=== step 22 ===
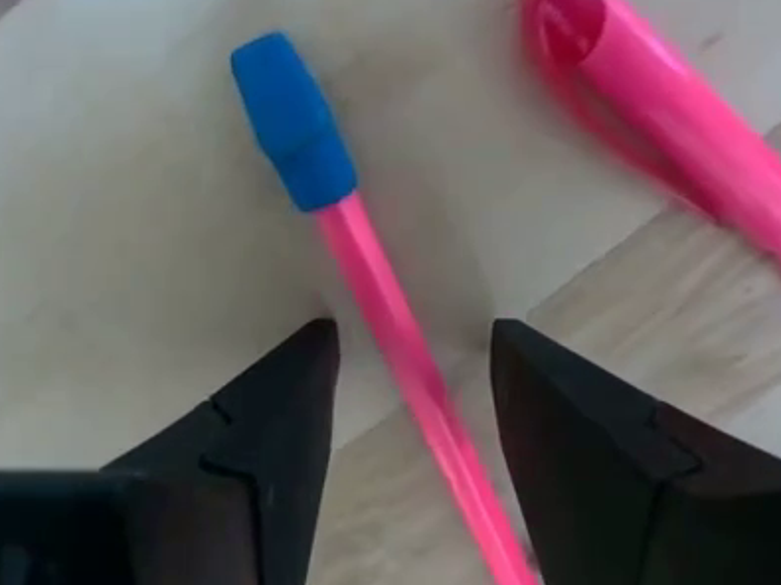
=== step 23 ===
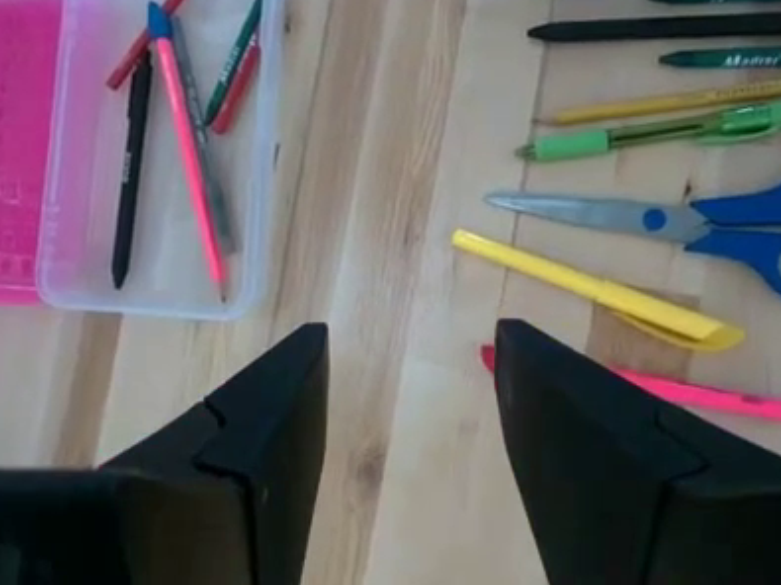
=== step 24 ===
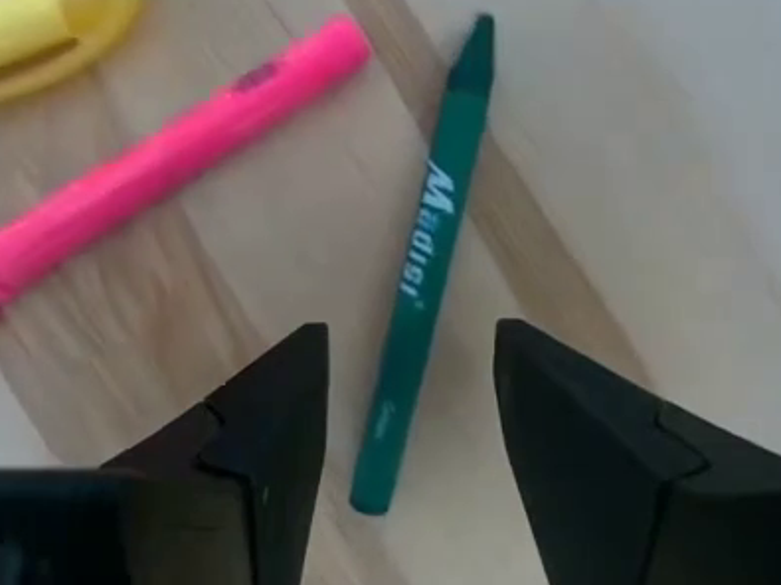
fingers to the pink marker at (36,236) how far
6.8 centimeters

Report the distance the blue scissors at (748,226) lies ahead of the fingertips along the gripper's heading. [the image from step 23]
18.0 centimeters

